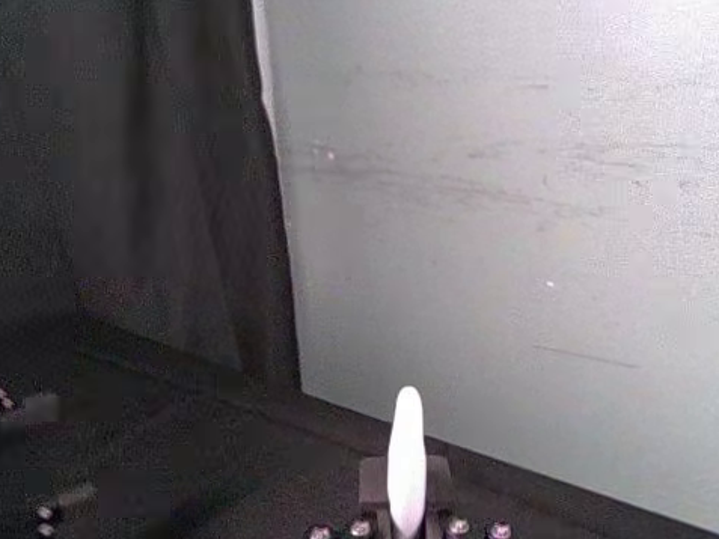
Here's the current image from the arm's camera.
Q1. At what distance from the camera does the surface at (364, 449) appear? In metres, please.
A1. Around 0.507 m.

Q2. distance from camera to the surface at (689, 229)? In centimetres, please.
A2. Around 62.5 cm.

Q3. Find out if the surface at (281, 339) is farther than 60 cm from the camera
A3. Yes.

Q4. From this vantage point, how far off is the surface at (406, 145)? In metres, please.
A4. Around 0.772 m.

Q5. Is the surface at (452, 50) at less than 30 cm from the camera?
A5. No.

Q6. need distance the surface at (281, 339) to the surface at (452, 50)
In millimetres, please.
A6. Around 505 mm.

